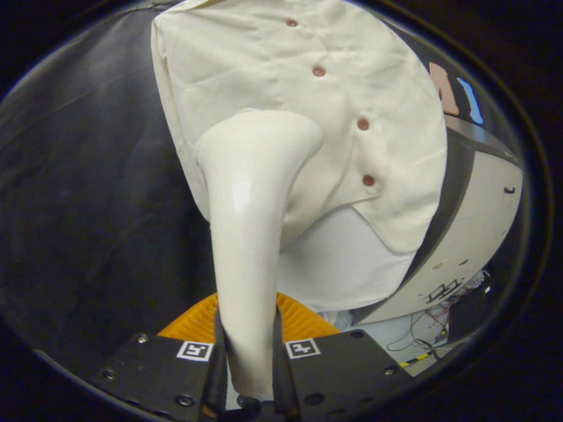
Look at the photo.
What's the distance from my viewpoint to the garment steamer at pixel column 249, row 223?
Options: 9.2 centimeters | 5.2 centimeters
9.2 centimeters
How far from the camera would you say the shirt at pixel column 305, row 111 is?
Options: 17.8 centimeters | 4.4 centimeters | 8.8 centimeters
17.8 centimeters
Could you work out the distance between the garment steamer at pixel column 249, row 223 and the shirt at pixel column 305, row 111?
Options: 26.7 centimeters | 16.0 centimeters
16.0 centimeters
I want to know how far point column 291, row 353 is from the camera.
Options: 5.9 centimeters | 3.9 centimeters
5.9 centimeters
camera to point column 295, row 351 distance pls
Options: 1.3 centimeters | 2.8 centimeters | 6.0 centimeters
6.0 centimeters
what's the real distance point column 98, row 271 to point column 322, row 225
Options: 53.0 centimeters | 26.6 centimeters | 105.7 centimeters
53.0 centimeters
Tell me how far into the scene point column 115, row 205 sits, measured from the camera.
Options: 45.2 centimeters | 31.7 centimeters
31.7 centimeters
